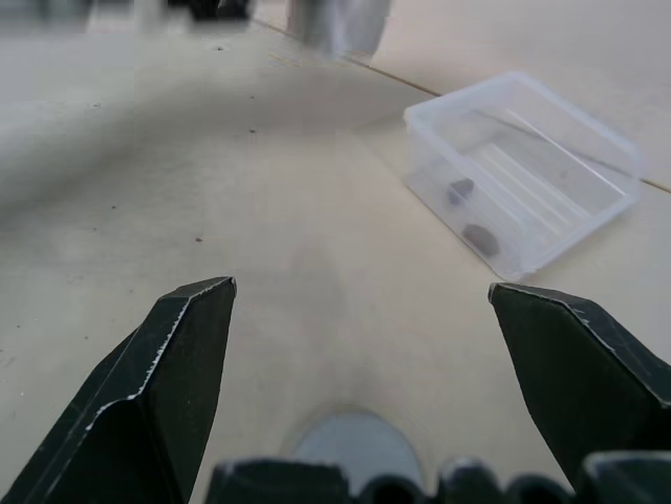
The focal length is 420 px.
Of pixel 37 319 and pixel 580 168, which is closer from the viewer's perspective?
pixel 37 319

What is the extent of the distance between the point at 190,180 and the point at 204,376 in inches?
7.05

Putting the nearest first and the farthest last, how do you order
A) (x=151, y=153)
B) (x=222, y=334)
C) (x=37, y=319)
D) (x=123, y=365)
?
(x=123, y=365), (x=222, y=334), (x=37, y=319), (x=151, y=153)

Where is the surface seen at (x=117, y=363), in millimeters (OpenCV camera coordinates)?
(-32, 17, 63)

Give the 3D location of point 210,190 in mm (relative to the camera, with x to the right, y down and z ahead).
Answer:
(-68, -35, 235)

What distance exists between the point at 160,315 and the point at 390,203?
192 millimetres

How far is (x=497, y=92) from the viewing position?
26.8cm

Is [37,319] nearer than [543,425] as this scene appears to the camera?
No

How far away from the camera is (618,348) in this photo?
6.6 cm

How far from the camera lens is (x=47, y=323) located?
18.0 cm

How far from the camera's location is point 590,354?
2.69 inches

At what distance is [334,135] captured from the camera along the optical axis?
276 mm

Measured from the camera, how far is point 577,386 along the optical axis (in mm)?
71

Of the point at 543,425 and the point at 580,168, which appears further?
the point at 580,168

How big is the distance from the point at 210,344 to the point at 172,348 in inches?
0.74

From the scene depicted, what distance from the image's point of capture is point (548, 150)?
280 mm

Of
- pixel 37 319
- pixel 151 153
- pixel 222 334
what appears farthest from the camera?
pixel 151 153

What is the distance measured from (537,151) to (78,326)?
28.9 cm

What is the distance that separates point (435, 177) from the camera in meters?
0.236

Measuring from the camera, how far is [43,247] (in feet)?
0.660

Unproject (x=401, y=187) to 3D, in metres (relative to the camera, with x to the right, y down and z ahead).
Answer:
(0.044, -0.040, 0.257)

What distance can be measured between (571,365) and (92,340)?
18.1 centimetres

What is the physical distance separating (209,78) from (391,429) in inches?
10.27
